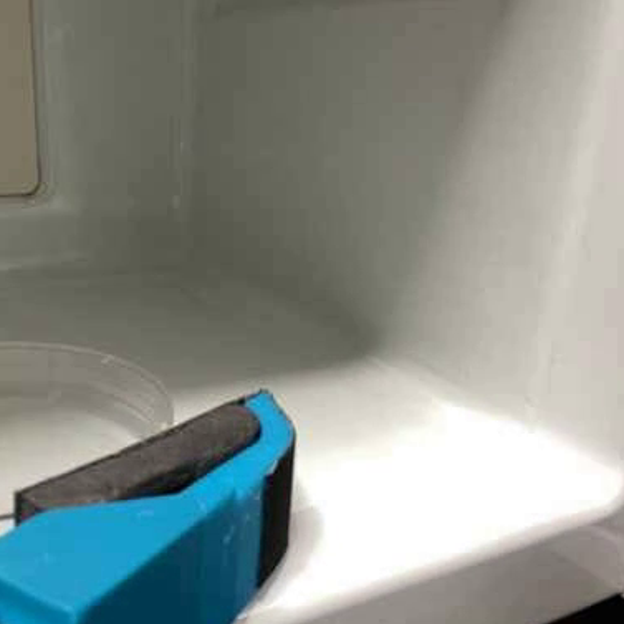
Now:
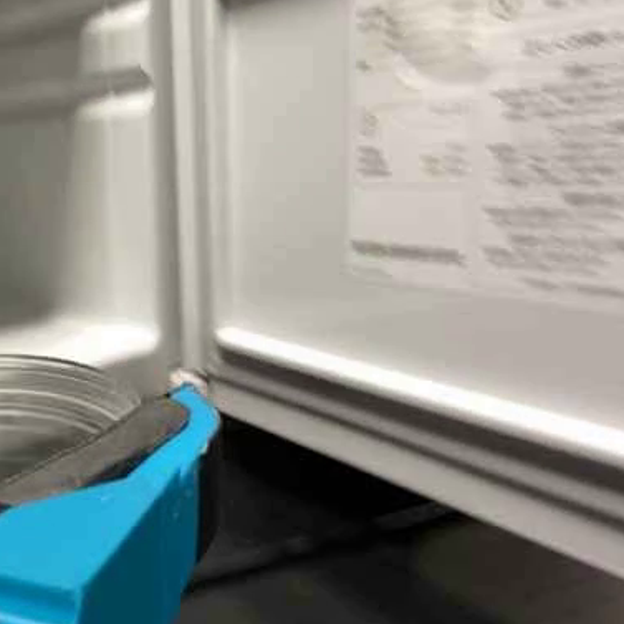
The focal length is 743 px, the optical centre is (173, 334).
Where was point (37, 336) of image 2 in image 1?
[355, 415]
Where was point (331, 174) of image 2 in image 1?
out of view
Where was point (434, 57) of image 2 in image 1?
out of view
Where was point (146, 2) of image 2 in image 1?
out of view
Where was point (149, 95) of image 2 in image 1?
out of view
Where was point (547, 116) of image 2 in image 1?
out of view
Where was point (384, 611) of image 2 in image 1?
out of view
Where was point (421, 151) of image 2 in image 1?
out of view
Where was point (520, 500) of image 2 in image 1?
out of view
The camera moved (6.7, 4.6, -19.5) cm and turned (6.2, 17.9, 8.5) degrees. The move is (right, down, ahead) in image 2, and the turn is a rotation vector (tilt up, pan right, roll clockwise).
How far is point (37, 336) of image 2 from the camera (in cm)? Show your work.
Match in image 1: (355, 415)
Lens distortion: small
Without the rotation = (355, 415) rotated by (-6.2, -17.9, -8.5) degrees = (137, 484)
Parallax in y = 484 - 336 = 148 px
Pixels from centre = 484 - 334 = 150 px
Depth = (focal length * move down - pixels from centre * move ahead) / parallax = (743 * 4.6 - 150 * (-19.5)) / 148 = (3417.8 - (-2925)) / 148 = 6342.8 / 148 = 42.9 cm
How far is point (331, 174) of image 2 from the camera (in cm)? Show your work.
Match in image 1: out of view, so can't triangulate
Depth ≈ 30.2 cm
